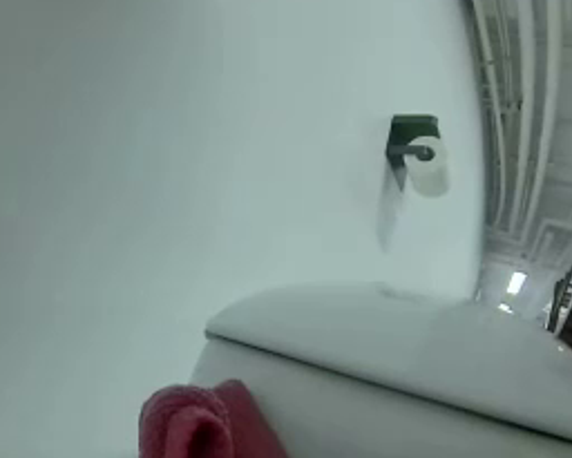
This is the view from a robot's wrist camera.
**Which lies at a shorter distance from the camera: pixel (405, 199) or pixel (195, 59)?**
pixel (195, 59)

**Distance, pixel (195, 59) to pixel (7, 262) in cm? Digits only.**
24.7

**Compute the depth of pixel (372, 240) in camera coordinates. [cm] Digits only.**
74.0

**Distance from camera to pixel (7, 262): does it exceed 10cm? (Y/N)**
Y

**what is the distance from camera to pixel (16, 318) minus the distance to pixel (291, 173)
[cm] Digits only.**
-28.1

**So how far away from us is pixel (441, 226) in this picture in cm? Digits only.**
142.3

